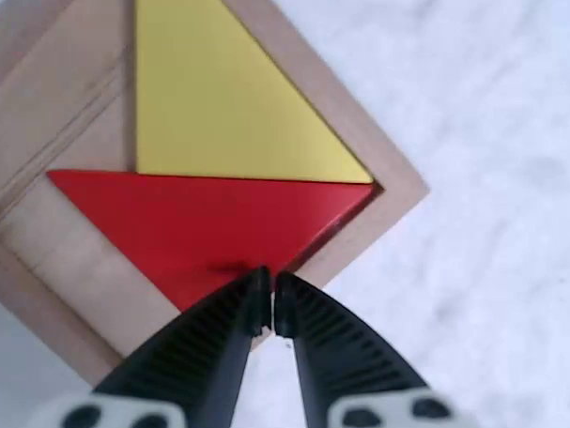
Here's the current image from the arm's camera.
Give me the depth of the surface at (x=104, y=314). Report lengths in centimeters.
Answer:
15.4 cm.
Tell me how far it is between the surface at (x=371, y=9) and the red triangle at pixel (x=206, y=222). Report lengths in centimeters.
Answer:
8.8 cm.
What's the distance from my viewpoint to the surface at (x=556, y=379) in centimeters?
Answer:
16.7 cm.
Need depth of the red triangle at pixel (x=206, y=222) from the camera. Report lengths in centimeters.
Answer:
14.1 cm.
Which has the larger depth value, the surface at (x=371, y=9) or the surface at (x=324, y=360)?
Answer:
The surface at (x=371, y=9).
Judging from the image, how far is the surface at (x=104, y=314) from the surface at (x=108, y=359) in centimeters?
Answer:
1.6 cm.
